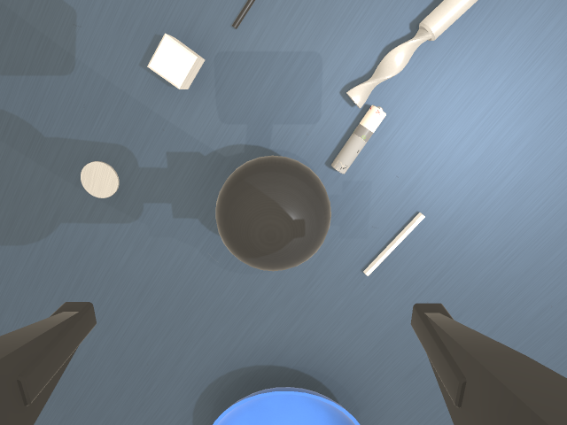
Farther one, the battery seen at 359,139 or the spot at pixel 364,416? spot at pixel 364,416
Determine the distance from the block seen at 175,62 to the ball seen at 273,212. Give it in centimeters. Just the number. 10.0
Does the spot at pixel 468,8 lie beyond 30 centimeters of the camera? no
